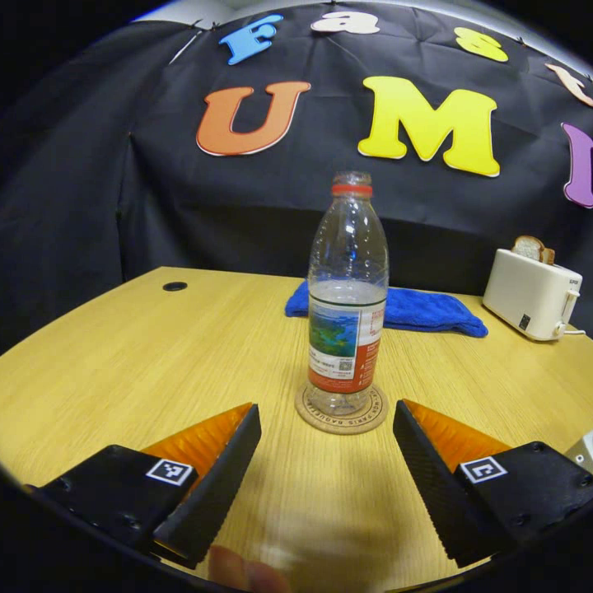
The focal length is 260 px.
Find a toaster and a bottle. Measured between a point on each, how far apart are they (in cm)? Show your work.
Toaster: at (532, 293), depth ~ 35.7 cm
Bottle: at (349, 249), depth ~ 16.3 cm
Difference in the image plane ~ 33.6 cm
Depth difference = 35.7 - 16.3 = 19.4 cm
Total distance = sqrt(difference in the image plane**2 + depth difference**2) = sqrt(33.6**2 + 19.4**2) = 38.8 cm
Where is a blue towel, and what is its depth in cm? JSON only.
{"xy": [422, 311], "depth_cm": 41.3}
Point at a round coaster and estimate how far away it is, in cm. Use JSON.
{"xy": [363, 421], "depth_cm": 19.4}
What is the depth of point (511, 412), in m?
0.20
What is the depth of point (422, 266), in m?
0.55
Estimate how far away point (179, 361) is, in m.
0.24
